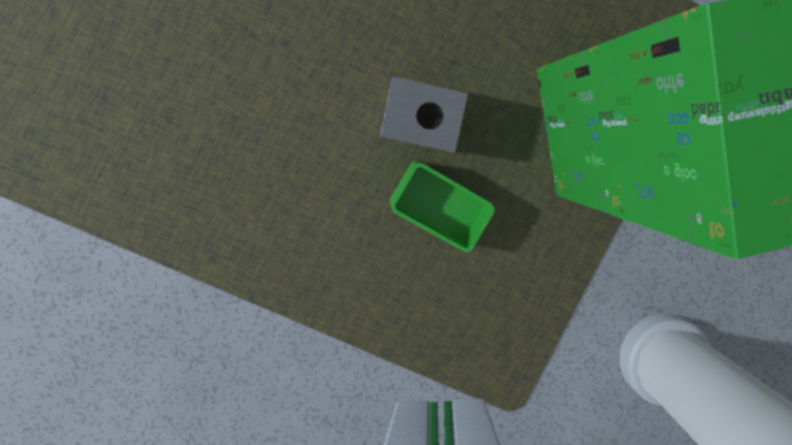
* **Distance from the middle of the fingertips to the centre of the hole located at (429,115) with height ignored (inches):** 3 in
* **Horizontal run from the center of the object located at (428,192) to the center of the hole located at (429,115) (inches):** 3 in
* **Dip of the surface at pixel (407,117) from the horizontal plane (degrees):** 0°
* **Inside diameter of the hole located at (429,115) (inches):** 1 in
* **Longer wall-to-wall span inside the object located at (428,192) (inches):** 3 in
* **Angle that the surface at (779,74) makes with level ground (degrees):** 0°
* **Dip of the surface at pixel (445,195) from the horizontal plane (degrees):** 0°
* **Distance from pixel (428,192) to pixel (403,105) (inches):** 4 in
